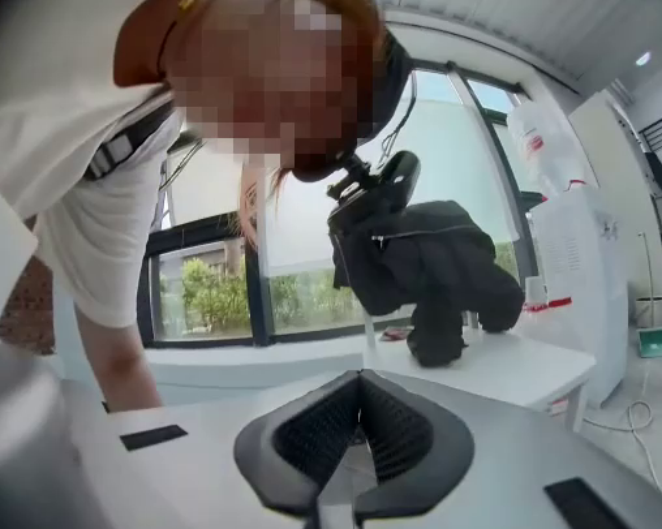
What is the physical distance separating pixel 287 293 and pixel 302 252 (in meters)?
0.247

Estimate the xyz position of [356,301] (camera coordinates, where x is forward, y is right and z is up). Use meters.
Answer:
(1.050, 0.137, -0.205)

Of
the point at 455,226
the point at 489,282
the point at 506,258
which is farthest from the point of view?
the point at 506,258

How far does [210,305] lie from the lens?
1138 mm

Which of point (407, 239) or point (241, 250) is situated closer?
point (407, 239)

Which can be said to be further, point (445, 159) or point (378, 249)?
point (445, 159)

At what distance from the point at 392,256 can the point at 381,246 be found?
0.160ft

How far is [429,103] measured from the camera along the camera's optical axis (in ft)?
3.875

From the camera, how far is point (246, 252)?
1.011 meters

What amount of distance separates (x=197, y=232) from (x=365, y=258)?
108.9 cm

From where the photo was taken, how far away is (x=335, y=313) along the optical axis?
1.043 m

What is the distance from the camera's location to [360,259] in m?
0.526

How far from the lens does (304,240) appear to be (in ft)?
3.625

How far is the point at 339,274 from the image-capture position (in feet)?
2.050

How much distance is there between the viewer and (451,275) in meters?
0.432

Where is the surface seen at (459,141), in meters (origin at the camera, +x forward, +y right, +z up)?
(1.117, 0.918, 0.933)

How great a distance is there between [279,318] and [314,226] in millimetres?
555

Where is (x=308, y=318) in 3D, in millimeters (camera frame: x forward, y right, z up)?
(1047, -128, -294)

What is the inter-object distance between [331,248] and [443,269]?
71.2 centimetres

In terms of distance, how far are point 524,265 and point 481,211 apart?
473 mm

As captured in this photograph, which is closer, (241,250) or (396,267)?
(396,267)

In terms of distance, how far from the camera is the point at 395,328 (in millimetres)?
866

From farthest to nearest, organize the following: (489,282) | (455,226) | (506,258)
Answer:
1. (506,258)
2. (455,226)
3. (489,282)
